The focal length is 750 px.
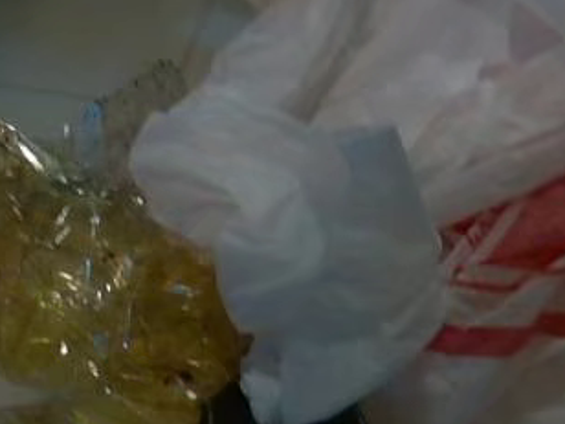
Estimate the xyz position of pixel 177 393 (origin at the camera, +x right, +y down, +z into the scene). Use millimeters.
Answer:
(-15, 26, 103)

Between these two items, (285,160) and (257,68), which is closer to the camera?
(285,160)

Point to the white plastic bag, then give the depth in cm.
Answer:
[505, 90], 10.9 cm

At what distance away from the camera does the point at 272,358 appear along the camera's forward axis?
0.287 ft

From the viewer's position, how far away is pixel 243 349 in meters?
0.10

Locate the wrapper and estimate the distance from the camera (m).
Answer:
(65, 276), 0.113 m

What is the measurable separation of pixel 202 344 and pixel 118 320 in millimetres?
14

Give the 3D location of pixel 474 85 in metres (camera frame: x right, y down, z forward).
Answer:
(0.027, -0.017, 0.111)

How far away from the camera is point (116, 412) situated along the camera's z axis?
10.4 cm

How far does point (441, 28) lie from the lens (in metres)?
0.12

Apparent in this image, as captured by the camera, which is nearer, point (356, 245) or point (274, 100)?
point (356, 245)

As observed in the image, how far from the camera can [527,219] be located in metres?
0.10

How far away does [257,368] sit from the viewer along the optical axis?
0.286 ft

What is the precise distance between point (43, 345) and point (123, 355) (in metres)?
0.01

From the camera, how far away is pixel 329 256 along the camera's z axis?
79 millimetres

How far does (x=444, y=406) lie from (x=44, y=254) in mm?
63

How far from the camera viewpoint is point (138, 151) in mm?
104
